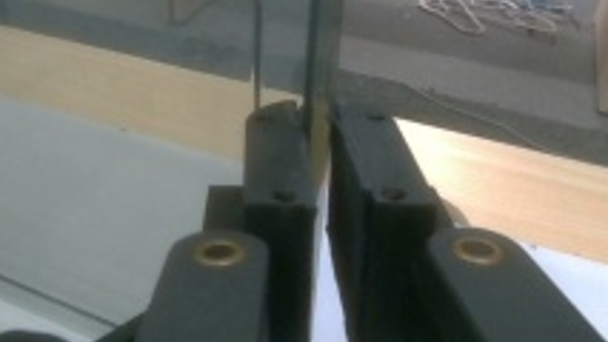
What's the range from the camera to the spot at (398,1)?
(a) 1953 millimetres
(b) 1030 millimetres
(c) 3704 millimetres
a
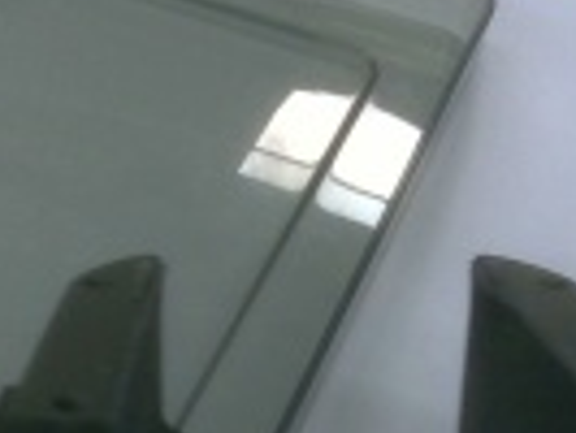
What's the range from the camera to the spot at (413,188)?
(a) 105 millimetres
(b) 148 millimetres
b
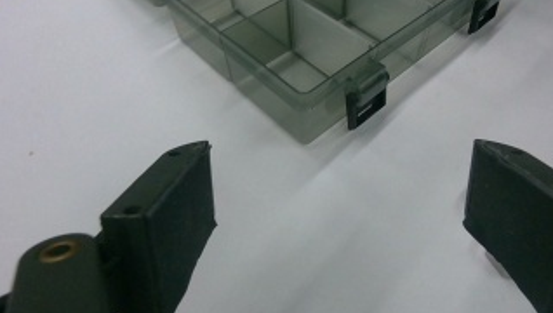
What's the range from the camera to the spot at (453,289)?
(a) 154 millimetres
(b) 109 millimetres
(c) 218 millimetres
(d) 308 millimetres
a
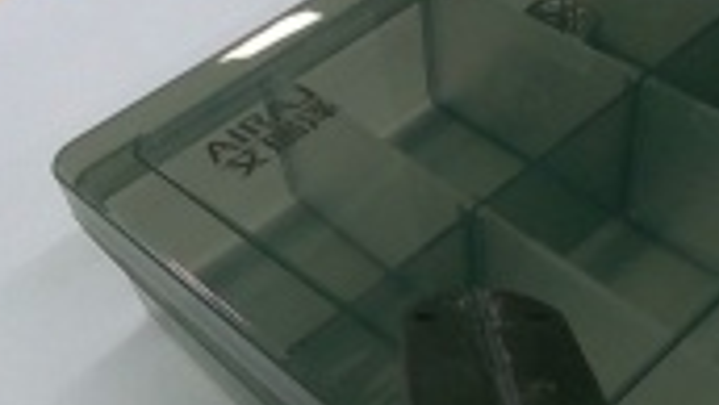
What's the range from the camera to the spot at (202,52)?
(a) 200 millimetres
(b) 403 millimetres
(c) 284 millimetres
c
